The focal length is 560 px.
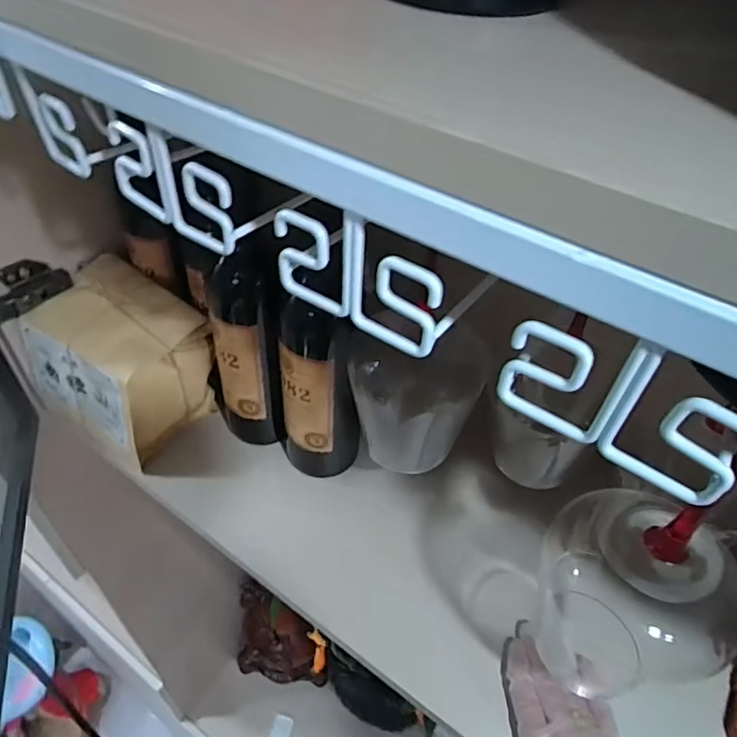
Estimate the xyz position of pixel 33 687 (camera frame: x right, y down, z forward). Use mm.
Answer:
(-972, 926, 1634)

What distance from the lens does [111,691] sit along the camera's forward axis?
2.02m

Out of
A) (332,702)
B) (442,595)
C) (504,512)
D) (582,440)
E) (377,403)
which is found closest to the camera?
(582,440)

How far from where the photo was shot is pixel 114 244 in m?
0.57

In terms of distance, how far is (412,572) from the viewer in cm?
48.9

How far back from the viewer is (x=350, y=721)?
1285mm

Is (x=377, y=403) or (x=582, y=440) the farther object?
(x=377, y=403)

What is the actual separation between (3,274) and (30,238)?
0.04 metres

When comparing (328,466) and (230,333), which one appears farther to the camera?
(328,466)

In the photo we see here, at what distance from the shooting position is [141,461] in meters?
0.54

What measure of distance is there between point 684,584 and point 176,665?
4.412 feet

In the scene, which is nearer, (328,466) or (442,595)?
(442,595)

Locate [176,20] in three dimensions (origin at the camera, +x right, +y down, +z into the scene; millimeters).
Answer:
(-102, -184, 302)

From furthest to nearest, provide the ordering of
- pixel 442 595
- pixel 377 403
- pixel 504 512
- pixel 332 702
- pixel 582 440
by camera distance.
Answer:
pixel 332 702 > pixel 504 512 > pixel 442 595 > pixel 377 403 > pixel 582 440

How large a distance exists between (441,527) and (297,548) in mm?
134

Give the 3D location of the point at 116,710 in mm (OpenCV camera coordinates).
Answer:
(-901, 1221, 2005)

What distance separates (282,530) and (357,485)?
0.261 feet

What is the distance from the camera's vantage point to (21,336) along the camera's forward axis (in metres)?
0.54

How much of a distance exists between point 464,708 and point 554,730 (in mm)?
66

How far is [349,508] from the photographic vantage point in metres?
0.52

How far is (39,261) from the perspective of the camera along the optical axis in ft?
1.75

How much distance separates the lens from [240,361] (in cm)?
49.5

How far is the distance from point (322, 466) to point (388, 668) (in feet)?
0.60
